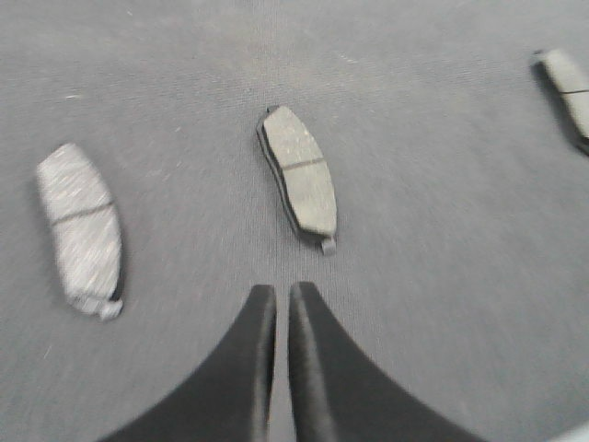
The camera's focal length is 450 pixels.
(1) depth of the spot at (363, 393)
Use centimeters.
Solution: around 6.9 cm
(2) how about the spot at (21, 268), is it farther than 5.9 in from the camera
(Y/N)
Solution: Y
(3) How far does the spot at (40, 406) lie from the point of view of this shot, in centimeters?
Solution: around 22.9 cm
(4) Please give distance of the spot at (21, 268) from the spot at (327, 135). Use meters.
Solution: around 0.213 m
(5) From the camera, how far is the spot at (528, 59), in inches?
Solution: around 16.1 in
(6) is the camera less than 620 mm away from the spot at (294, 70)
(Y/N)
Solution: Y
